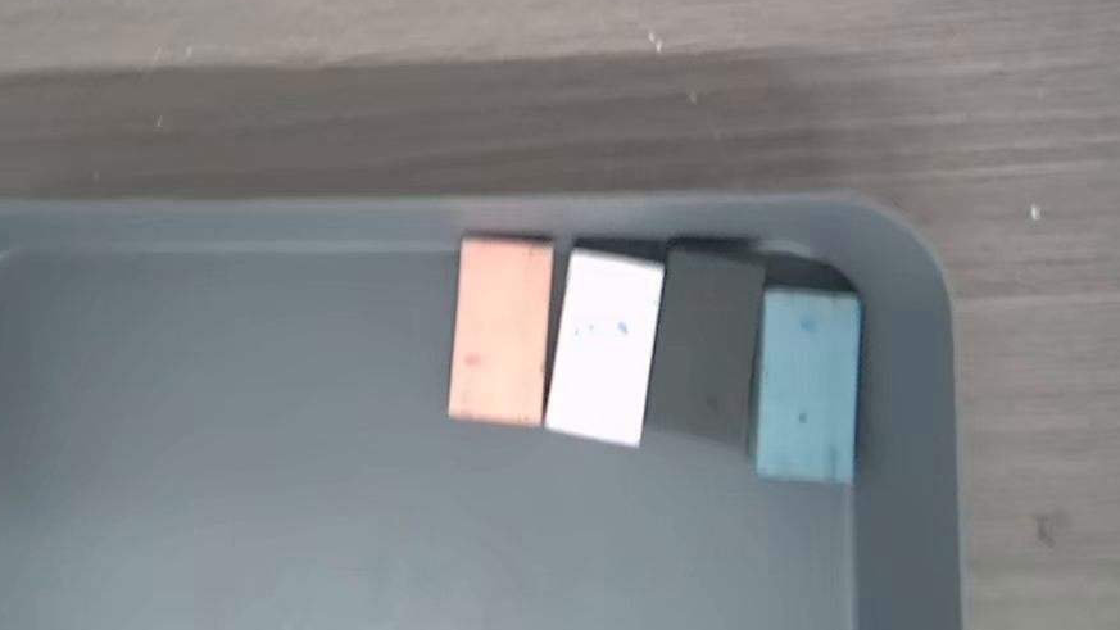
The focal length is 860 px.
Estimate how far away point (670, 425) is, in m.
0.22
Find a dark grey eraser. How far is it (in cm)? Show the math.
Pixel: (707, 338)
Opposite edges: (655, 341), (756, 354)
Span in pixels = sqrt((756 - 655)^2 + (354 - 341)^2) = 102 px
Real span ≈ 2.6 cm
Distance from the camera = focal length * real span / span in pixels = 860 * 2.6 / 102 = 21.9 cm
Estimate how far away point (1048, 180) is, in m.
0.23
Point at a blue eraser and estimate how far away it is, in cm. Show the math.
Pixel: (810, 322)
Opposite edges: (758, 383), (857, 388)
Span in pixels = sqrt((857 - 758)^2 + (388 - 383)^2) = 99 px
Real span ≈ 2.5 cm
Distance from the camera = focal length * real span / span in pixels = 860 * 2.5 / 99 = 21.7 cm
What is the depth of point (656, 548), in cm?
23.4
